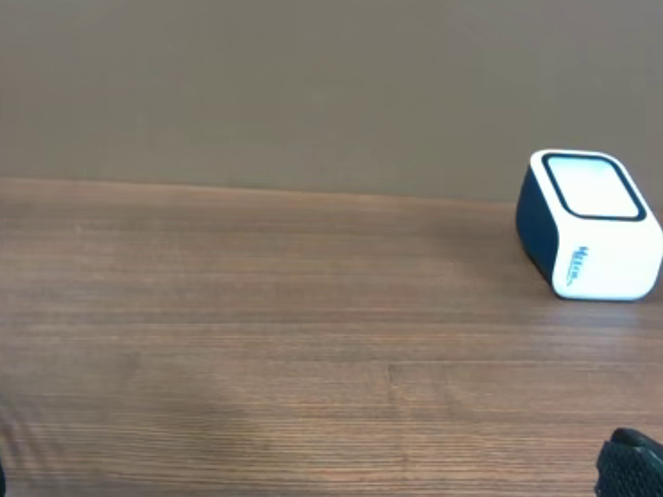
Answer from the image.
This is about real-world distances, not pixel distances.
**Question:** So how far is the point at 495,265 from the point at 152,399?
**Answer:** 32 cm

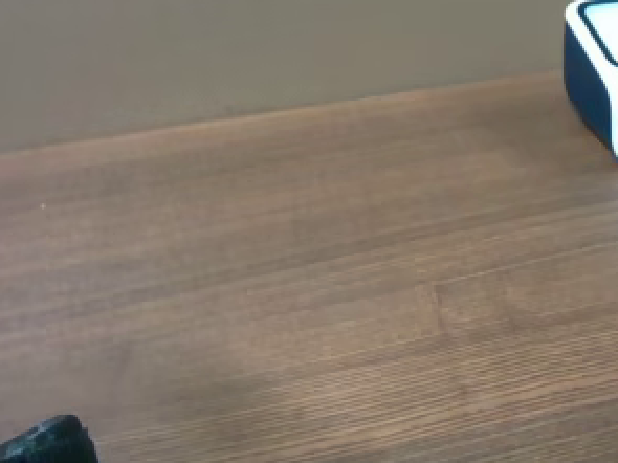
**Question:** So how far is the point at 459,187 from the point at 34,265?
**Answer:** 28 cm

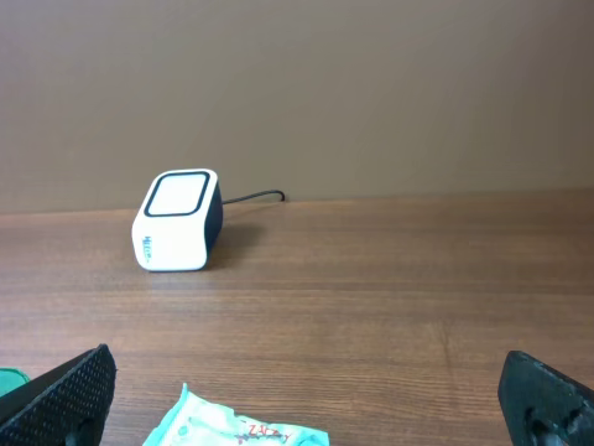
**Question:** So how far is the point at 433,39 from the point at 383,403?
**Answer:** 45 cm

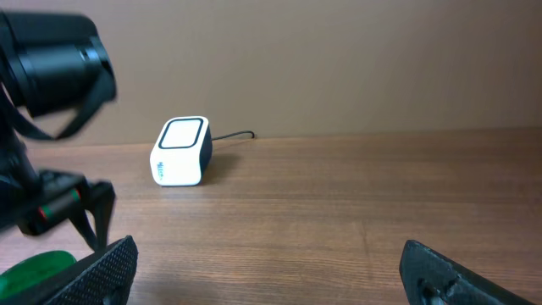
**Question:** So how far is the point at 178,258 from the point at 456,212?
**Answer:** 37 cm

